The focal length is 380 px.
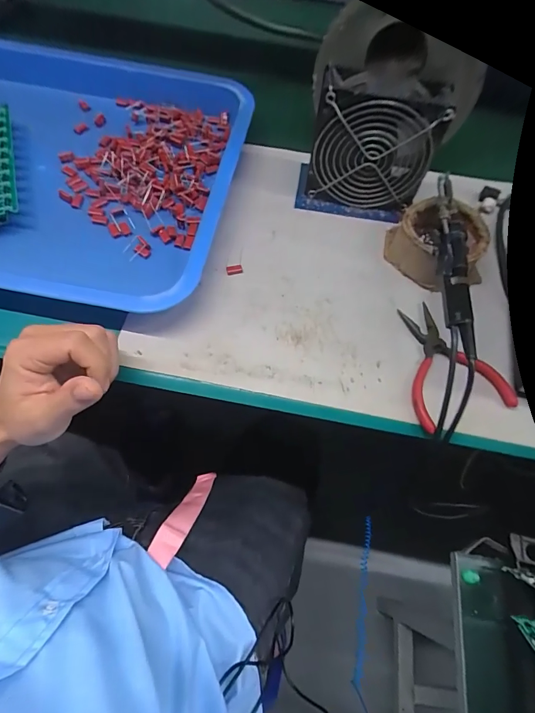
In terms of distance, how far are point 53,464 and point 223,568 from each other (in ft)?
0.803

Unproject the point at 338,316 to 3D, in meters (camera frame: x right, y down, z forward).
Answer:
(0.070, -0.039, 0.371)

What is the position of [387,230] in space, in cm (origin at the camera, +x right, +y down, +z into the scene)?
(13.4, -14.0, 41.8)

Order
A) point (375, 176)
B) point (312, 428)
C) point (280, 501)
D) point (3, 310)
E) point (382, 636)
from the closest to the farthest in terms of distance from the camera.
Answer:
point (3, 310) < point (375, 176) < point (280, 501) < point (312, 428) < point (382, 636)

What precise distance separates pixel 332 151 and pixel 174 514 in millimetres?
447

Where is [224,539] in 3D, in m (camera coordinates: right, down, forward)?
(-0.051, 0.216, 0.443)

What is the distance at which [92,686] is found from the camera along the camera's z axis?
0.768 ft

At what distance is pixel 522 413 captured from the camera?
0.341 m

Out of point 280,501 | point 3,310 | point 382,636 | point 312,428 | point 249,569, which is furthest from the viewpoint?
point 382,636

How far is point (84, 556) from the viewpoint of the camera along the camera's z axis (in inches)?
14.90

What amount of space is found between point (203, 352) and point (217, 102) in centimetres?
32.8

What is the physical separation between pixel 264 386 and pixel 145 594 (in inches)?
8.81

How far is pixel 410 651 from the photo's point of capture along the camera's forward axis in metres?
0.751

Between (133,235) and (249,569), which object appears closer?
(133,235)

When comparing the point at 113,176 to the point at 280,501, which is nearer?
the point at 113,176

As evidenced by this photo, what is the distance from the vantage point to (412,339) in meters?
0.363

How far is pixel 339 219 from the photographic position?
0.428 m

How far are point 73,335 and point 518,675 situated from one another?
64.5cm

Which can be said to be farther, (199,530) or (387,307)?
(199,530)

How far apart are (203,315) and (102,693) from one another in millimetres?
287

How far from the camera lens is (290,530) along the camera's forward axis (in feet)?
1.617

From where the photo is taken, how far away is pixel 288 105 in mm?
555

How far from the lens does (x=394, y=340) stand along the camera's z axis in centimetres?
36.3
